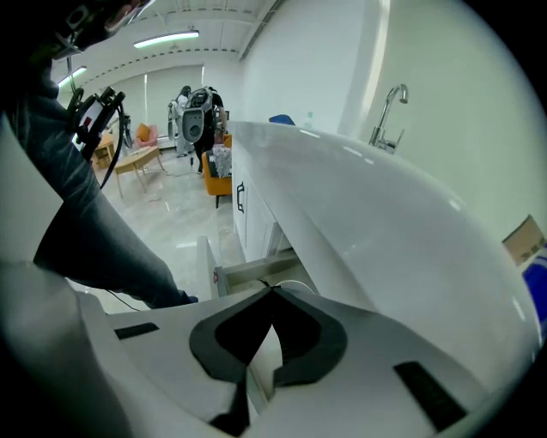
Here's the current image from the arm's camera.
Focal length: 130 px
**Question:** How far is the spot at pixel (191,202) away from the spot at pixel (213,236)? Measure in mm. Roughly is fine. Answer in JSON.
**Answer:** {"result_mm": 583}

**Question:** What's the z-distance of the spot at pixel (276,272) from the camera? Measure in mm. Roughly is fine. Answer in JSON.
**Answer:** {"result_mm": 283}

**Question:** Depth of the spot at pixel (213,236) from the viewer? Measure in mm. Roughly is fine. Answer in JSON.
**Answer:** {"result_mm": 974}

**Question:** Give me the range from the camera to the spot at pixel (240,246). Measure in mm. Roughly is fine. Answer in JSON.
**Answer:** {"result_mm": 955}

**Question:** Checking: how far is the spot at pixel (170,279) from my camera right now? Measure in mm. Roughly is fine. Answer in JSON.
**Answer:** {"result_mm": 255}

